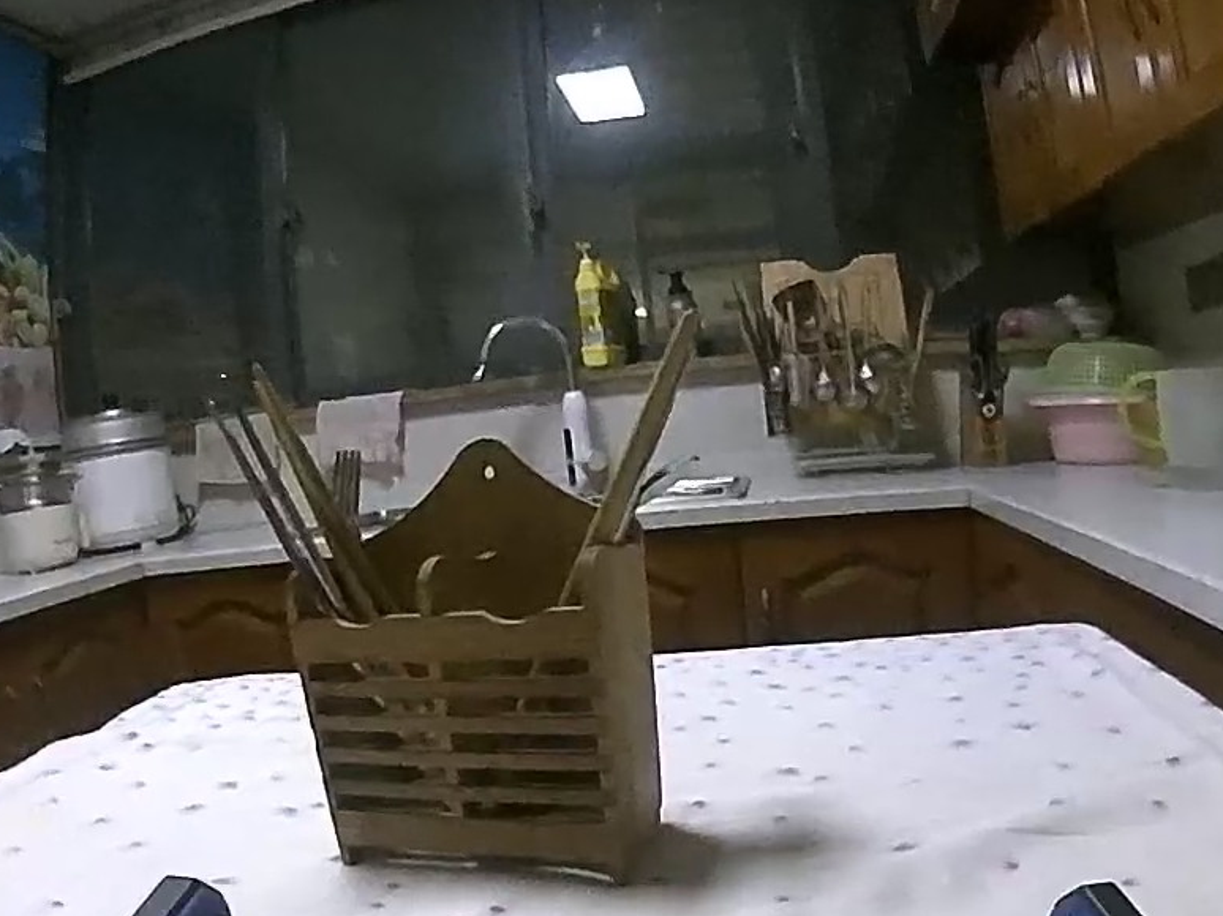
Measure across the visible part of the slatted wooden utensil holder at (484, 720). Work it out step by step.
Actual size ≈ 18.4 cm
Edges: (458, 457), (487, 860)
Apparent size = sqrt((487 - 458)^2 + (860 - 457)^2) = 404 px
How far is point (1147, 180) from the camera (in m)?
1.253
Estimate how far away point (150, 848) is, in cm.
44.8
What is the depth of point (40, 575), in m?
1.541
